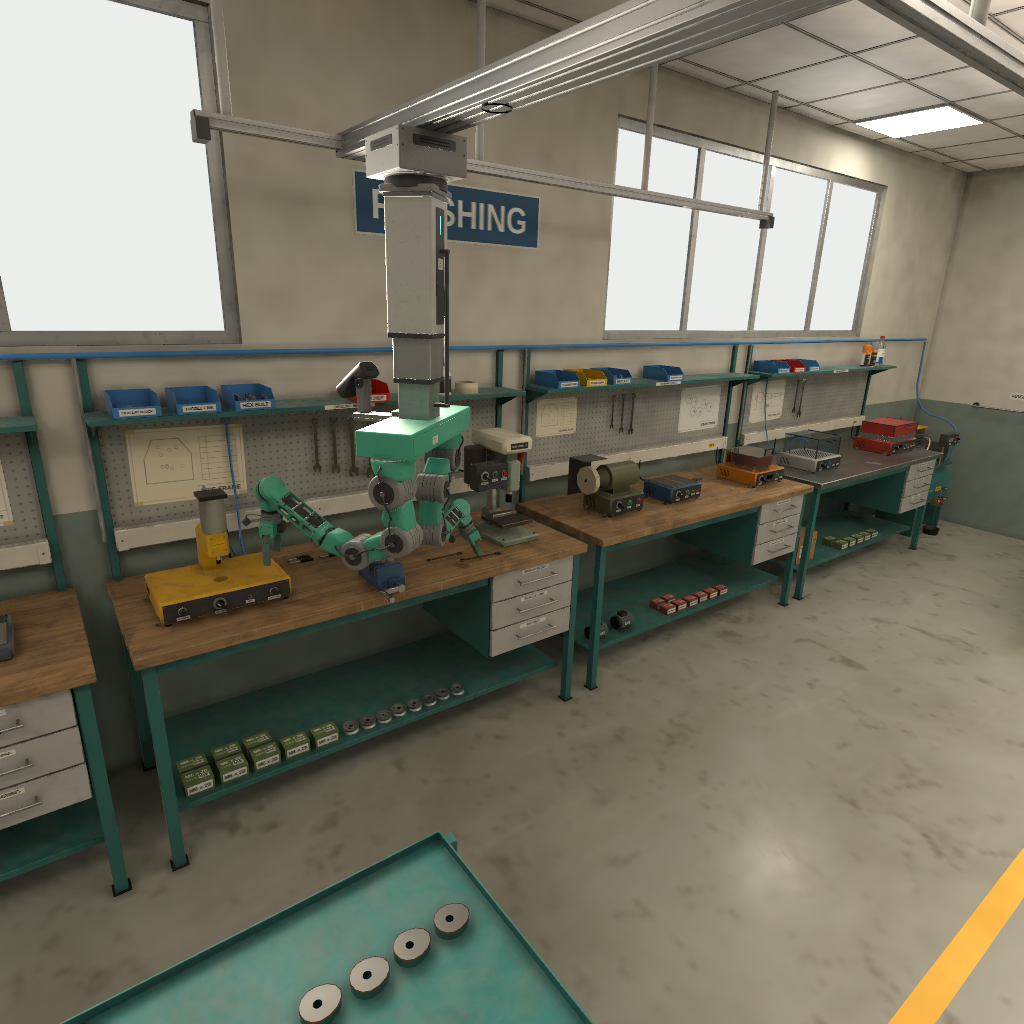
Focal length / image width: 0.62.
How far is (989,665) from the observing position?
149.81 inches

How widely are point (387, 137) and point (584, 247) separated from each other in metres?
1.866

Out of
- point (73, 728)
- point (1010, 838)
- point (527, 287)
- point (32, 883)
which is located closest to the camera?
point (73, 728)

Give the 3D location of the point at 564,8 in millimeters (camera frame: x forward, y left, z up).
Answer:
(2847, -230, 2206)

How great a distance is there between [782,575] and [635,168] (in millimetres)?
3102

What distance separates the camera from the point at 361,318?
9.444 feet

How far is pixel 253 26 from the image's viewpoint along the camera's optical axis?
2.354 meters

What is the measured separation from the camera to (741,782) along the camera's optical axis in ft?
9.199

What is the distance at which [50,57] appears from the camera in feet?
6.880

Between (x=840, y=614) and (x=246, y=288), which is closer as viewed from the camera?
(x=246, y=288)

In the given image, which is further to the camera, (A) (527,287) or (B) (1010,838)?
(A) (527,287)

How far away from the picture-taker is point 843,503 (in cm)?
611.0

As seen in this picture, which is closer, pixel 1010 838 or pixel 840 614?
pixel 1010 838

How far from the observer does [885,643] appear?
158.35 inches

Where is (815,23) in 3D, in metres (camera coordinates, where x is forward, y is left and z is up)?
(2.919, -1.363, 2.194)

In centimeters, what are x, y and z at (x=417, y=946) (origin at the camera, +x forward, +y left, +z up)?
(118.7, 17.3, -79.4)

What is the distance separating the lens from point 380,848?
7.912 feet

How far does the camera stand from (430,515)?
2.344 m

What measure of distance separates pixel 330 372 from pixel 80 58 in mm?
1296

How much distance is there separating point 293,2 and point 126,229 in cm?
104.8

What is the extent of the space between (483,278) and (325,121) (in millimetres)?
947

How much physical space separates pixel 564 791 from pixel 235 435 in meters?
2.013

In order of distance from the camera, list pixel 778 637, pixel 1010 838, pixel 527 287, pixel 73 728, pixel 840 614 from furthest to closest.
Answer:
1. pixel 840 614
2. pixel 778 637
3. pixel 527 287
4. pixel 1010 838
5. pixel 73 728
